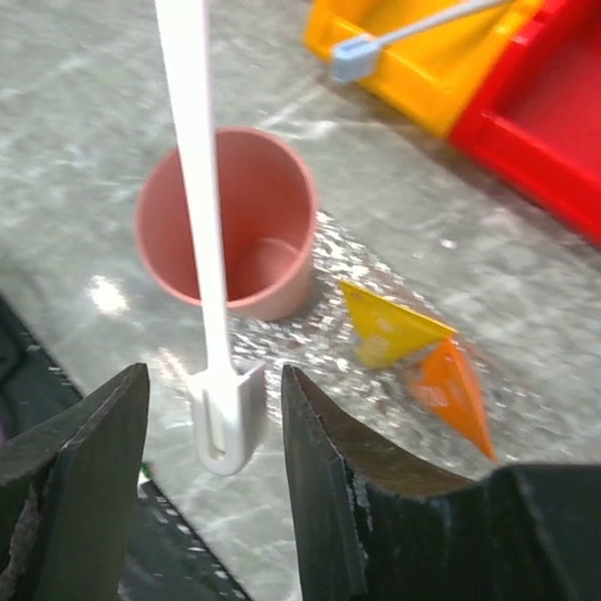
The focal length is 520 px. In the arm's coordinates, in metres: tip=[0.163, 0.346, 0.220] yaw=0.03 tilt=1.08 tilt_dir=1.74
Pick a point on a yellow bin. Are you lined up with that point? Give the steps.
Yellow bin: pixel (451, 52)
Going straight down, the gripper lands at: (211, 378)
Offset right in the image ≈ 0.108 m
Offset up in the image ≈ 0.236 m
Image right, in the arm's axes = (cos(yaw), sin(yaw)) = (cos(0.03), sin(0.03)) = (1.000, 0.030)
Image up, in the arm's axes = (-sin(yaw), cos(yaw)) = (-0.030, 1.000)
Move = offset right × image right + offset up × image up = 0.108 × (1.000, 0.030) + 0.236 × (-0.030, 1.000) = (0.101, 0.239) m
Goal = tip + move = (0.163, 0.346) + (0.101, 0.239) = (0.264, 0.585) m
Distance to move = √(0.101² + 0.239²) = 0.259 m
Lined up (within 0.02 m)? 0.259 ≥ 0.02, so no
